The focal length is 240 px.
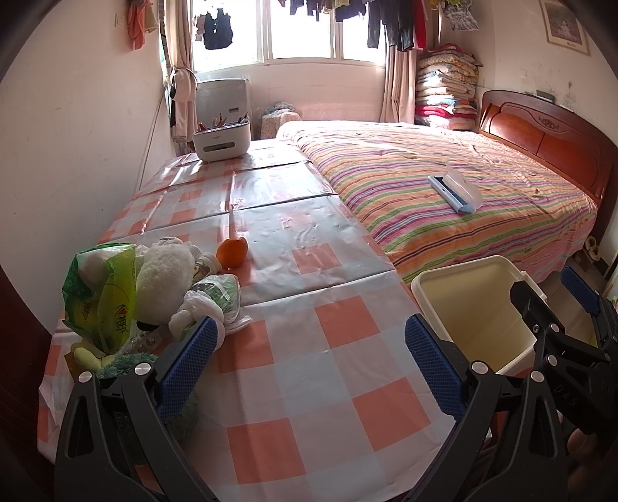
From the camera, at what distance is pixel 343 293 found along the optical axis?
0.279 m

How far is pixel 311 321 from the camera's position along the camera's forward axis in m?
0.250

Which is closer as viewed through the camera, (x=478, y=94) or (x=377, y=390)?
(x=377, y=390)

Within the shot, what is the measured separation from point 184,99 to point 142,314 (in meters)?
1.639

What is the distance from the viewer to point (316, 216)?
1.390 feet

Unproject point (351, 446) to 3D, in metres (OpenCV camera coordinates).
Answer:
(0.034, 0.156, 0.144)

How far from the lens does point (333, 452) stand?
141 mm

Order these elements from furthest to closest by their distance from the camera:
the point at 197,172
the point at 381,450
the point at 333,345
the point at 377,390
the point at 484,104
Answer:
the point at 484,104 → the point at 197,172 → the point at 333,345 → the point at 377,390 → the point at 381,450

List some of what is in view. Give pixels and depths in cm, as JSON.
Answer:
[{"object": "counter", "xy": [309, 405], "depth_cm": 17.6}, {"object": "plush", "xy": [164, 278], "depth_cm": 20.1}, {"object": "table", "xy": [309, 366], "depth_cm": 20.8}]

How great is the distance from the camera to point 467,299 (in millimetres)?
331

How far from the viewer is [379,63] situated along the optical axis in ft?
6.941

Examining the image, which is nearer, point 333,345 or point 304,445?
point 304,445

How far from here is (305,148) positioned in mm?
896

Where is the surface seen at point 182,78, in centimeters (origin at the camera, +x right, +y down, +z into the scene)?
(-84.4, -116.3, 108.6)

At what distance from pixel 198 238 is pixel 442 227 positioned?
43.4 cm

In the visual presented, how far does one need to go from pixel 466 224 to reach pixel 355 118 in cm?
268.0

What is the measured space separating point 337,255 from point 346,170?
0.370m

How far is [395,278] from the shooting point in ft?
0.967
